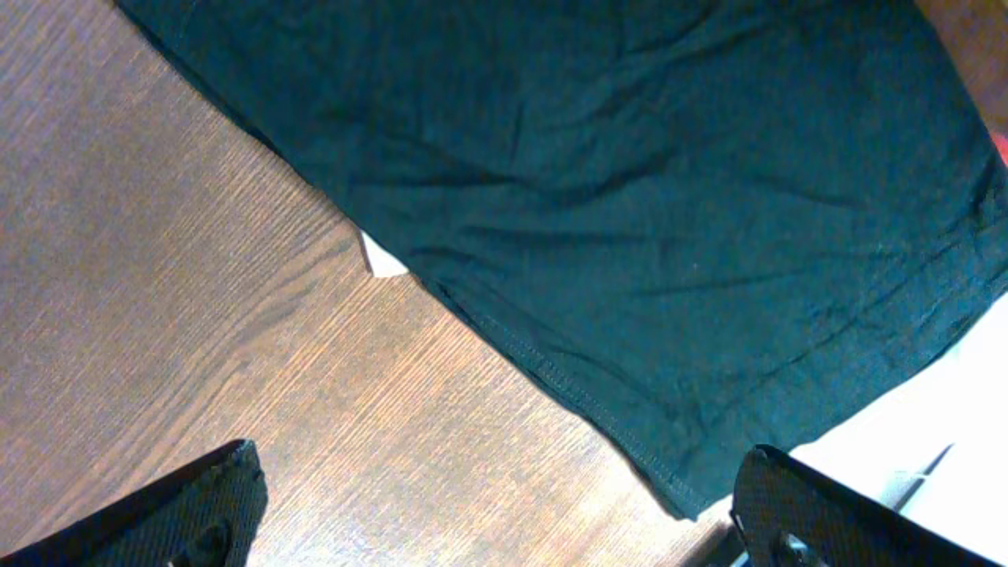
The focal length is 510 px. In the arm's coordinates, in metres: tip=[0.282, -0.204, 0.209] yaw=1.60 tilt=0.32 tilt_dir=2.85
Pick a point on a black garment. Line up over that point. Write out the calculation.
Black garment: pixel (681, 181)
Spot straight below the gripper: (465, 296)
Gap right in the picture ≈ 0.130 m
Gap up in the picture ≈ 0.068 m
Picture right, in the arm's axes = (cos(yaw), sin(yaw)) = (cos(1.60), sin(1.60)) = (-0.029, 1.000)
Picture up, in the arm's axes = (-sin(yaw), cos(yaw)) = (-1.000, -0.029)
Move = gap right * picture right + gap up * picture up = 0.130 * (-0.029, 1.000) + 0.068 * (-1.000, -0.029) = (-0.072, 0.128) m
Target = tip + move = (0.282, -0.204) + (-0.072, 0.128) = (0.210, -0.076) m
Distance to move = sqrt((-0.072)^2 + 0.128^2) = 0.147 m
Lined up before moving (within 0.02 m)? 0.147 >= 0.02, so no
